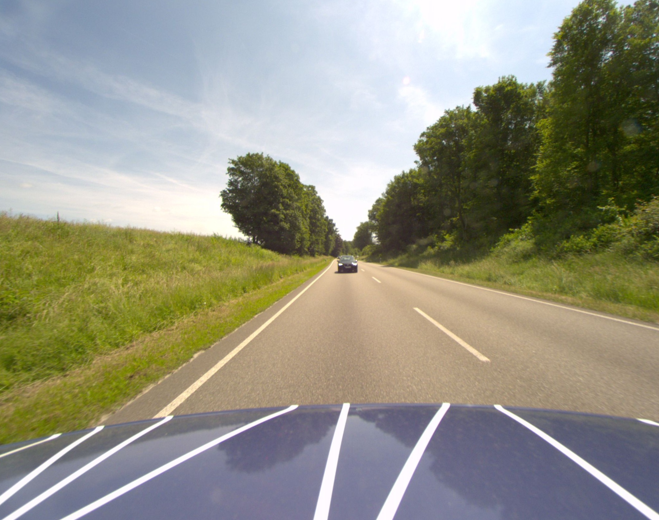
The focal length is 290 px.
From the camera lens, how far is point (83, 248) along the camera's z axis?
12.7 m

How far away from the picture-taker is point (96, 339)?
5.58 meters

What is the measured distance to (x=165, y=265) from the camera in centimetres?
1493

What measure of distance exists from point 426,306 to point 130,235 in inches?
670

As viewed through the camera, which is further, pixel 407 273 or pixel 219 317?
pixel 407 273

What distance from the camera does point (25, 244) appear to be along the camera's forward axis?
33.5 ft

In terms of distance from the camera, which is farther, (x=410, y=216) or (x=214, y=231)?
(x=410, y=216)

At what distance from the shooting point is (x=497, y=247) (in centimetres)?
2412

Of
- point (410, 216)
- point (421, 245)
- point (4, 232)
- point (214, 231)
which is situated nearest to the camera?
point (4, 232)

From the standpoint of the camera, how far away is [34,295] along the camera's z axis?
24.6ft

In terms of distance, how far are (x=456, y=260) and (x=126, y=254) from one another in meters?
26.9

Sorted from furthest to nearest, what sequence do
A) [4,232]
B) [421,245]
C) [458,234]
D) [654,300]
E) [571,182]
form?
[421,245] > [458,234] > [571,182] > [4,232] > [654,300]

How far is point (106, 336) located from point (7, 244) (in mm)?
7939

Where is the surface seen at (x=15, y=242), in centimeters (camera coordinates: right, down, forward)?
(-1047, -59, 1057)

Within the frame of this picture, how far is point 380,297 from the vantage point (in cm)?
1130

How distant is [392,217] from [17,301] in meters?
67.7

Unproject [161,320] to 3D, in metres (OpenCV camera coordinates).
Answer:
(-3.98, 1.45, 7.34)

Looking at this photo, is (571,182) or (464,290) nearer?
(464,290)

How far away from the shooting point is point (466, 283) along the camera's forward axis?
14577mm

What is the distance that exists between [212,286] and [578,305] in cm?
1126

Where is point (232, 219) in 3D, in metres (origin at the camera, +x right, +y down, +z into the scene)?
(-13.31, -5.70, 42.11)

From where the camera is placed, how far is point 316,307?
9.52m

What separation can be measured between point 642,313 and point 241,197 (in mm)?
41284
